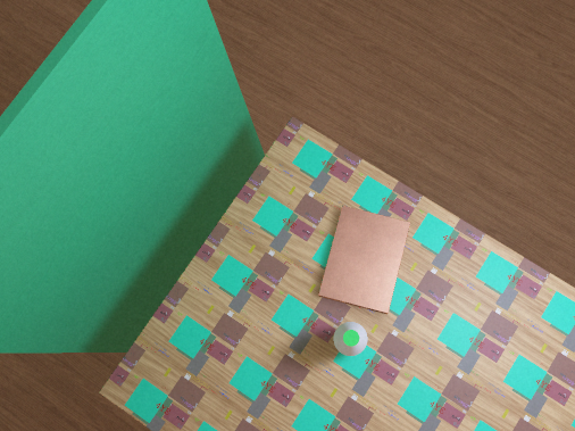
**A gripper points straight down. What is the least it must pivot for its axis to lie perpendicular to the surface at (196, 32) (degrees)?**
90

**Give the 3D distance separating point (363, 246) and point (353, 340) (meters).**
0.279

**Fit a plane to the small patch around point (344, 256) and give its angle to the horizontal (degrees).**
0

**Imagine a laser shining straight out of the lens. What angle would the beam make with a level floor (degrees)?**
74

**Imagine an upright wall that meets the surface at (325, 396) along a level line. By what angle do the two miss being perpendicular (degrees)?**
0

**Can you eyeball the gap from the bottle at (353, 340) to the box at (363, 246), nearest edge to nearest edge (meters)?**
0.044

